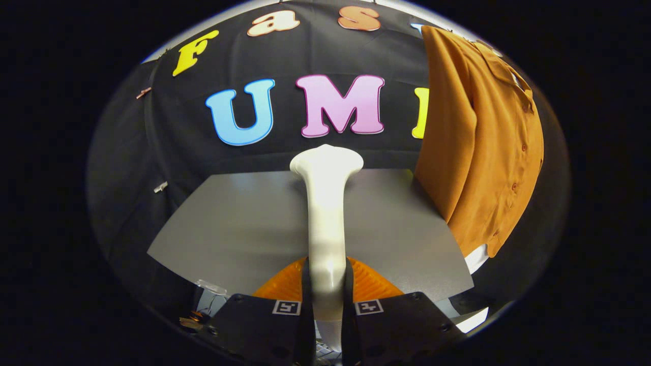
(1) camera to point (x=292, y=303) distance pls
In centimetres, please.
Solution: 6.5 centimetres
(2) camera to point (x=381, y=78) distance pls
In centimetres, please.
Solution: 50.8 centimetres
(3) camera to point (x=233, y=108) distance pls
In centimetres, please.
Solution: 51.9 centimetres
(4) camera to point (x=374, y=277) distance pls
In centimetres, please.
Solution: 10.1 centimetres
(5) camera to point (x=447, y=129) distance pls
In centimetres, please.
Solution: 17.3 centimetres
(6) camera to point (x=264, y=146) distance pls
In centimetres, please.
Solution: 66.7 centimetres
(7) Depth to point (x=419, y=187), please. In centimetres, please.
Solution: 29.6 centimetres
